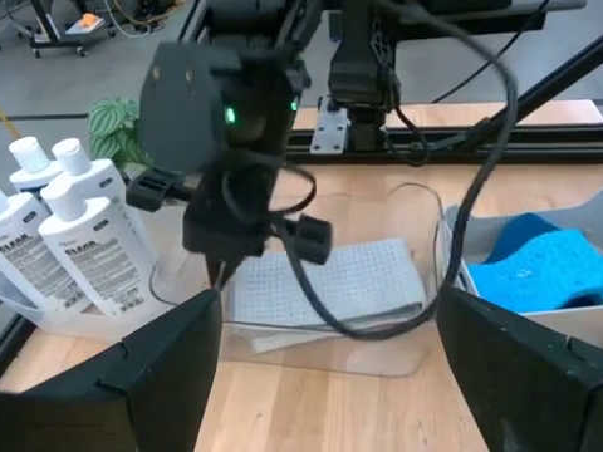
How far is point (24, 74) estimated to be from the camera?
142.14 inches

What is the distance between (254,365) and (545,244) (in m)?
0.300

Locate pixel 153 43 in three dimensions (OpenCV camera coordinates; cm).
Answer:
(-141.2, -174.4, 383.4)

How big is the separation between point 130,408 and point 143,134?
0.220 m

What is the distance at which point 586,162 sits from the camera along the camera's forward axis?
56.2 centimetres

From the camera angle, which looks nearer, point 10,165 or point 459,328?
point 459,328

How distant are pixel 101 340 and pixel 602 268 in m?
0.495

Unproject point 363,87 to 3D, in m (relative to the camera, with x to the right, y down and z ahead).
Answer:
(0.079, -0.178, 0.526)

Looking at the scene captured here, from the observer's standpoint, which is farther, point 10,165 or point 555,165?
point 10,165

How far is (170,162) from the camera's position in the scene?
0.801ft

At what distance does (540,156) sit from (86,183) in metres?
0.572

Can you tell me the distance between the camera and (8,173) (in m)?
2.399

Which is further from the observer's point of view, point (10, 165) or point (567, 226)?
point (10, 165)

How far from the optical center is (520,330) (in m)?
0.079

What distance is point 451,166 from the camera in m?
0.595

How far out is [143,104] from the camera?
24.3 cm

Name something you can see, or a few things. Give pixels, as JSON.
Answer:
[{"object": "folded grey cloth", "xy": [323, 283]}]

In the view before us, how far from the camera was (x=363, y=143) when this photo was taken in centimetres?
61.4
